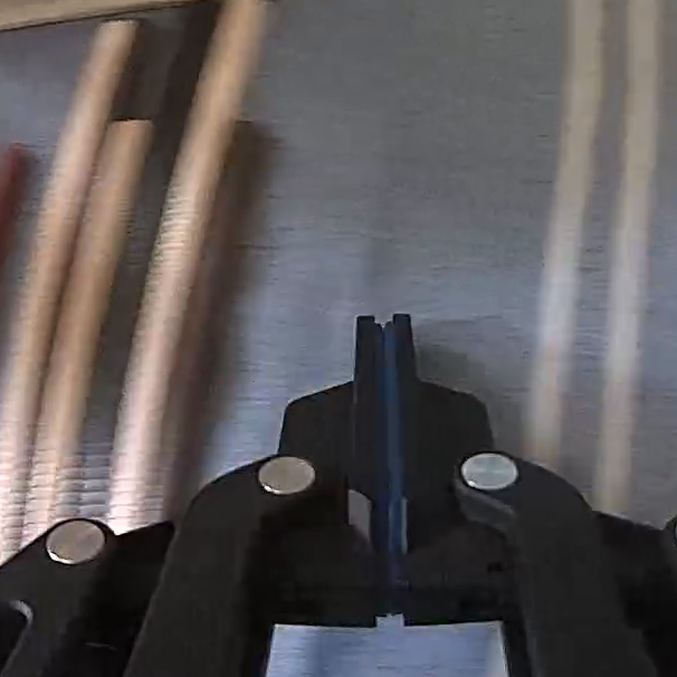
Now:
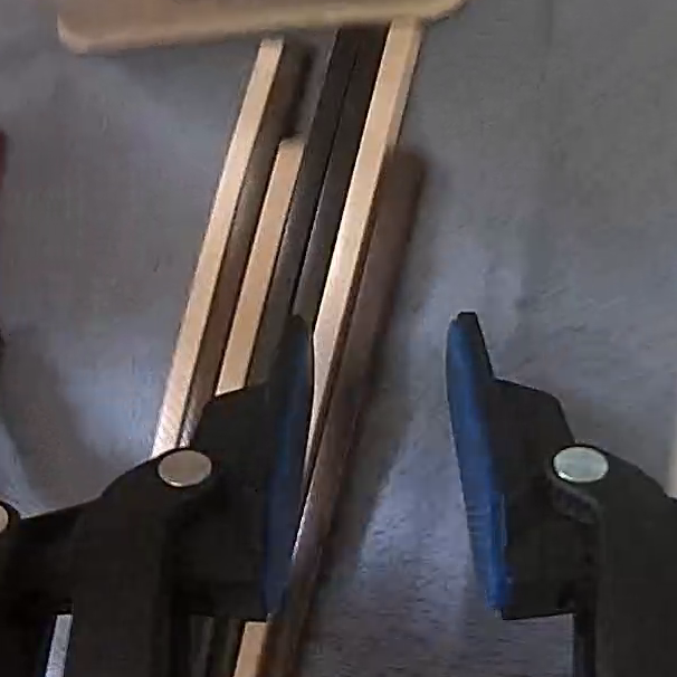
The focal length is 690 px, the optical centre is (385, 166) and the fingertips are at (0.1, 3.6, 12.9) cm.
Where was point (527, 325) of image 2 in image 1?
[374, 291]
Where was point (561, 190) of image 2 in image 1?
[409, 158]
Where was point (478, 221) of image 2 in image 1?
[322, 192]
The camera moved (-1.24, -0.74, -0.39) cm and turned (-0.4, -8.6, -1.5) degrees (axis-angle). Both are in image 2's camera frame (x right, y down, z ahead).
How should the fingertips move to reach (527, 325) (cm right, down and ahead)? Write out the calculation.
Same point in image 1: (374, 291)
Lens distortion: too large to triangulate
Estimated depth ~ 13.8 cm
Right of the camera = (x - centre x) * depth / focal length = (527 - 385) * 13.8 / 690 = 2.8 cm
Down from the camera = (y - centre y) * depth / focal length = (325 - 166) * 13.8 / 690 = 3.2 cm
Offset = (right, down, depth) - fingertips = (2.8, 3.2, 13.8) - (0.1, 3.6, 12.9) = (2.7, -0.4, 0.9) cm
Is that point where the fingertips would close? maybe
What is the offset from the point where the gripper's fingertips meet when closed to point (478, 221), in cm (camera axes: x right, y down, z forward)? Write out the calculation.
Same point in image 1: (322, 192)
Lens distortion: small
Without the rotation = (322, 192) rotated by (0.4, 8.6, 1.5) degrees = (425, 187)
Parallax in x = 425 - 478 = -53 px
Pixels from centre = 425 - 385 = 40 px
Depth = (focal length * move right - pixels from centre * move ahead) / parallax = (690 * (-1.24) - 40 * (-0.39)) / (-53) = (-855.6 - (-15.6)) / (-53) = -840 / (-53) = 15.8 cm
Right of the camera = (x - centre x) * depth / focal length = (478 - 385) * 15.8 / 690 = 2.1 cm
Down from the camera = (y - centre y) * depth / focal length = (221 - 166) * 15.8 / 690 = 1.3 cm
Offset = (right, down, depth) - fingertips = (2.1, 1.3, 15.8) - (0.1, 3.6, 12.9) = (2.0, -2.3, 2.9) cm
Is that point where the fingertips would close? no
